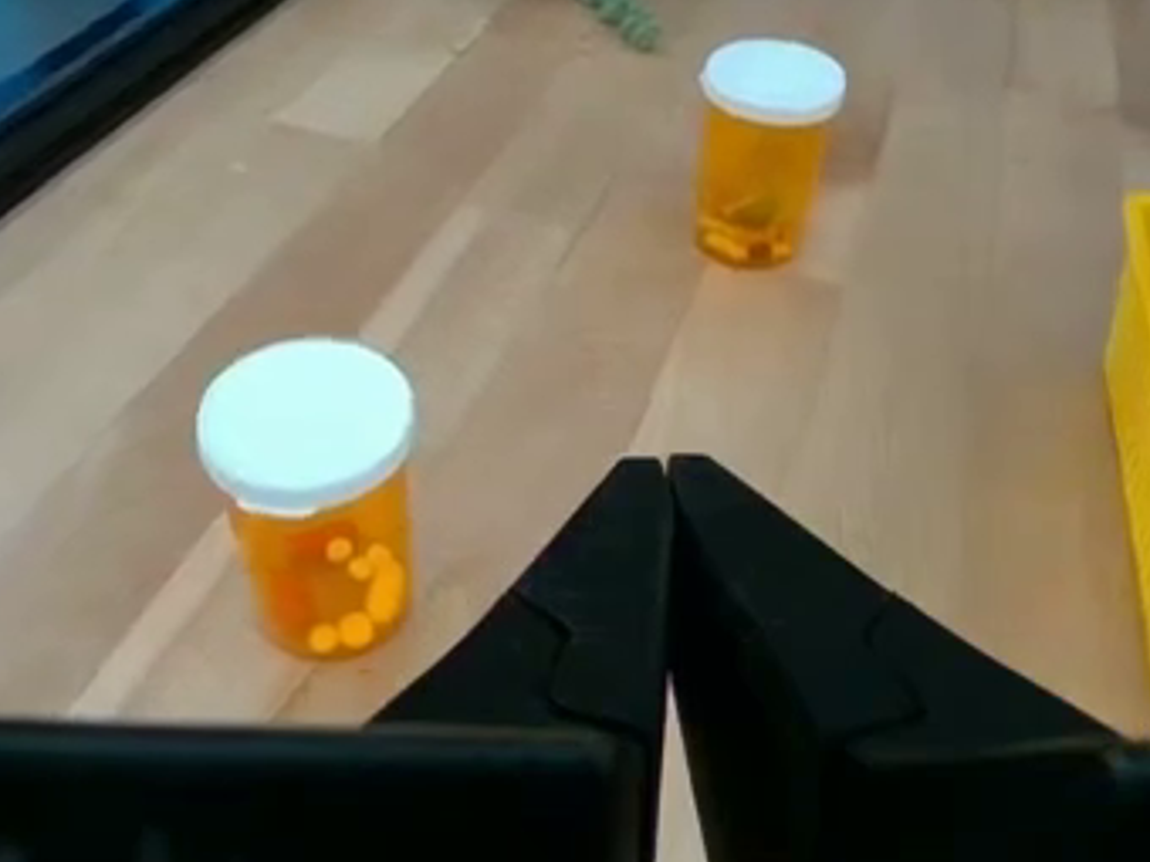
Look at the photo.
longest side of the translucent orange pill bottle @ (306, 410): 7.5 cm
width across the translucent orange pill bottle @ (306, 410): 3.8 cm
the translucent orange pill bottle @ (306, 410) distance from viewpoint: 24.0 cm
